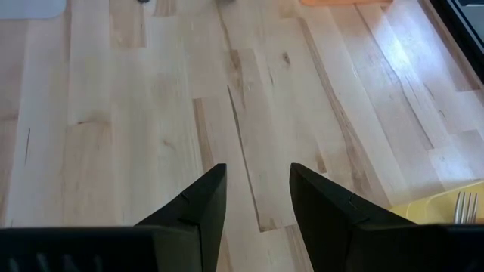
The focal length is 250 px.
- Compute the distance between the fingertips and the fork at <466, 210>. (Unit: m) Reply in plain English.
- Measured from the fingertips, the fork at <466, 210> is 0.291 meters away.
